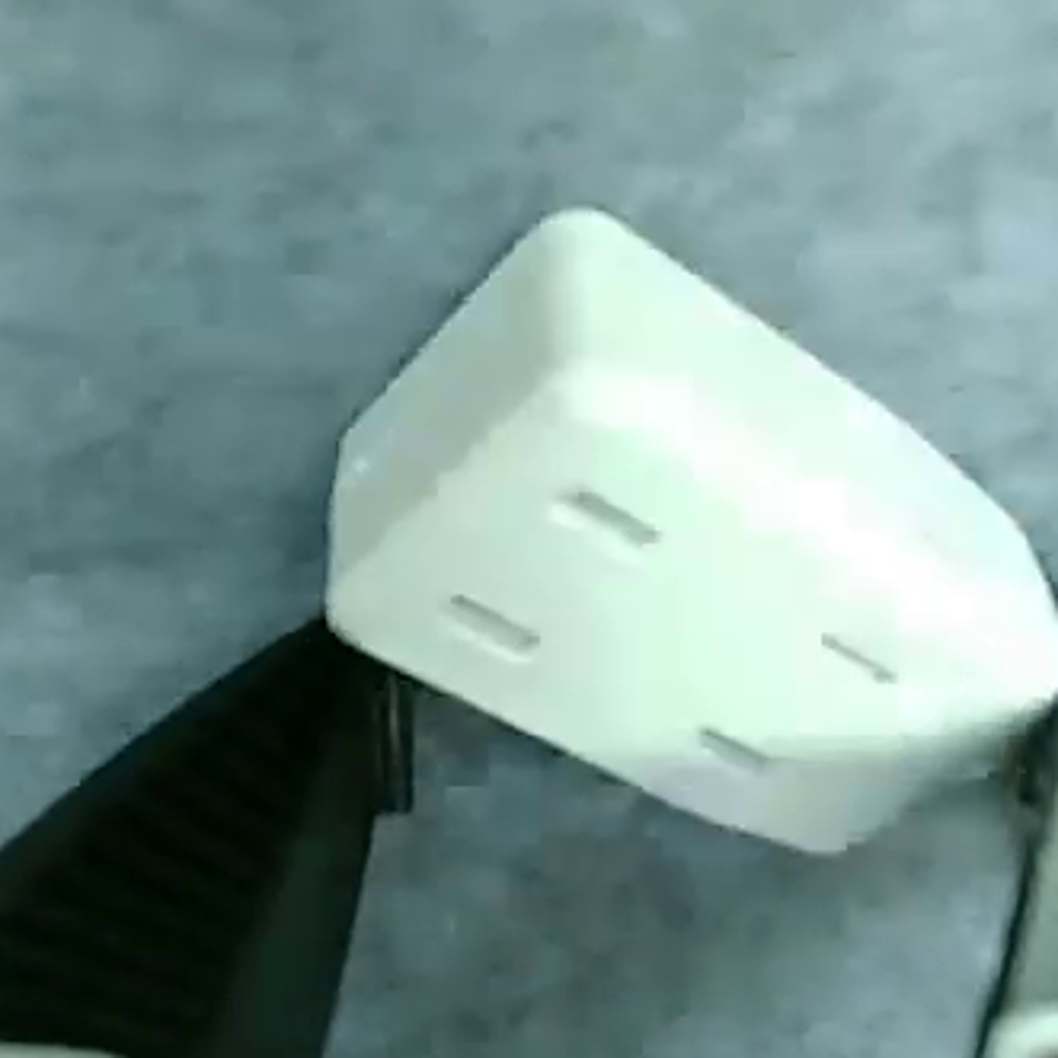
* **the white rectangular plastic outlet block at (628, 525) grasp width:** 3.7 cm
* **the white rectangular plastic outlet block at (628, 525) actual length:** 5.6 cm
